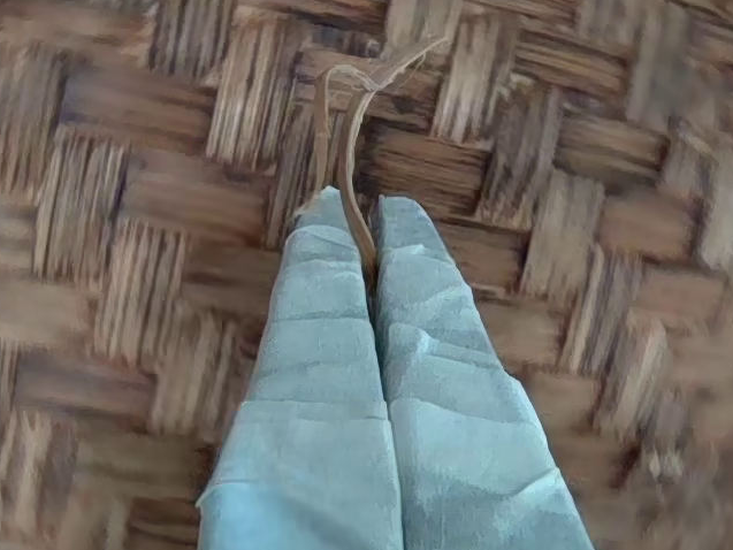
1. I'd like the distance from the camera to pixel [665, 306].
7.5 inches
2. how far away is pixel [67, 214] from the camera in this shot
6.3 inches
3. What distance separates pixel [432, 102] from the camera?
6.7 inches
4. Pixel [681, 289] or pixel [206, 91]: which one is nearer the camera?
pixel [206, 91]
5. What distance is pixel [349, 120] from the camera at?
6.6 inches
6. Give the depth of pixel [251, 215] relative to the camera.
6.7 inches
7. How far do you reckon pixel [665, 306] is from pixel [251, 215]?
4.1 inches
